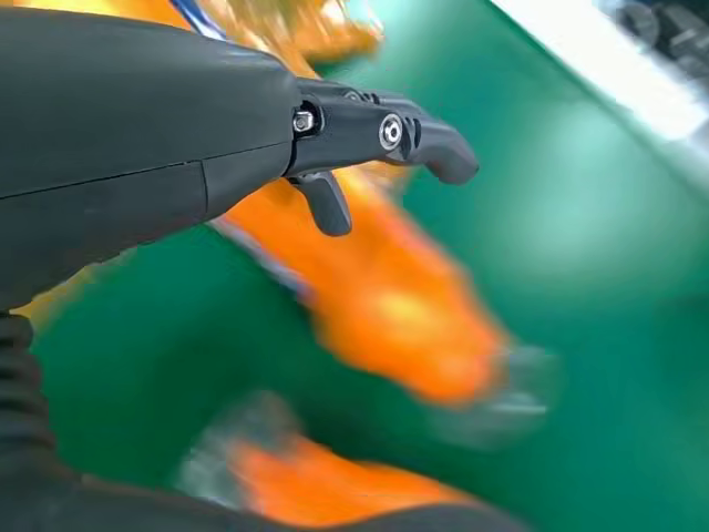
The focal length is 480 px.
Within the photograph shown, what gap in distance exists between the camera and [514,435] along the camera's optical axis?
0.899 feet

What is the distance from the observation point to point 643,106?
1.862ft

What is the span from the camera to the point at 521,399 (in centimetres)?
28.8

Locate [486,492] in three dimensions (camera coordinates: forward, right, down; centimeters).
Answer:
(24.8, 6.8, 11.7)

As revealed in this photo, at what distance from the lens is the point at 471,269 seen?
331 millimetres

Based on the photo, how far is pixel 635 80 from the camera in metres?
0.57

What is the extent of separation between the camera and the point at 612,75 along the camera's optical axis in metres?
0.57

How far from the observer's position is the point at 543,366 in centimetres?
31.0

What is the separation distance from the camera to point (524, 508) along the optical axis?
252mm

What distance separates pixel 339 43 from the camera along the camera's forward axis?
400mm
